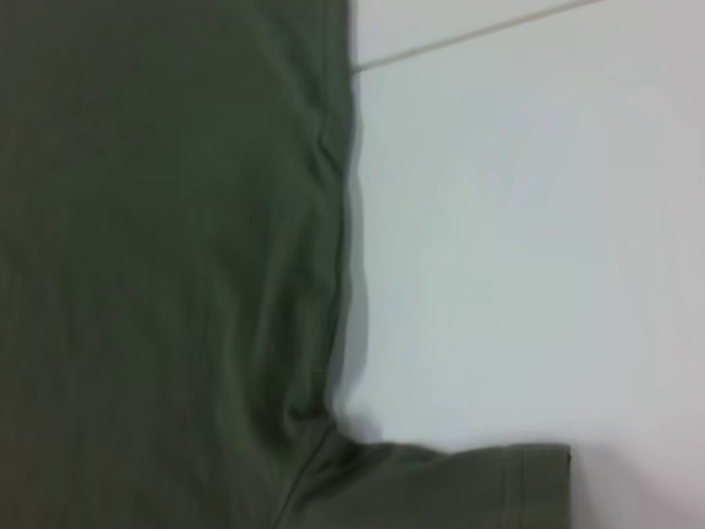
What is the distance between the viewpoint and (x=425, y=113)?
13.75 inches

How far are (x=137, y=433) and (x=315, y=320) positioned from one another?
0.096m

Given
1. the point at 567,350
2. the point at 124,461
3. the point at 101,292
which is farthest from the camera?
the point at 101,292

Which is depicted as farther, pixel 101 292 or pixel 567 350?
pixel 101 292

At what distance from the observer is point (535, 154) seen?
31.5cm

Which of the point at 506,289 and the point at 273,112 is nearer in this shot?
the point at 506,289

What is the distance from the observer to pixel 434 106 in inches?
13.73

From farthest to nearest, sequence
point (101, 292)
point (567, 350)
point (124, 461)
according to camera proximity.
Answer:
point (101, 292)
point (124, 461)
point (567, 350)

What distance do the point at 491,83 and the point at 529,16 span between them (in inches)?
1.56

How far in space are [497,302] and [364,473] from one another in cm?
8.4

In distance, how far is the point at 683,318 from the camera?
26.2cm

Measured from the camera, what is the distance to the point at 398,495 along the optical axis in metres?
0.274

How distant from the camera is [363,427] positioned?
29.3 cm

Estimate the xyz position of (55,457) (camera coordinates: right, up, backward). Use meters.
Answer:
(-0.137, -0.089, -0.347)

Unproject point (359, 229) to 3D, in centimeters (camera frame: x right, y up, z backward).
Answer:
(0.3, 1.6, -33.5)

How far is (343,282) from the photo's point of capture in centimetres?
32.6

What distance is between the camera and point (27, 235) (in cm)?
42.5

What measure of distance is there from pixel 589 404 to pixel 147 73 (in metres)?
0.321

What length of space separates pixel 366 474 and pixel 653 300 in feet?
0.404

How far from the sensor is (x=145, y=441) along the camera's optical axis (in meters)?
0.331

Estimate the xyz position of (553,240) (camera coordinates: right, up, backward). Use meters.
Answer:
(0.079, 0.009, -0.295)
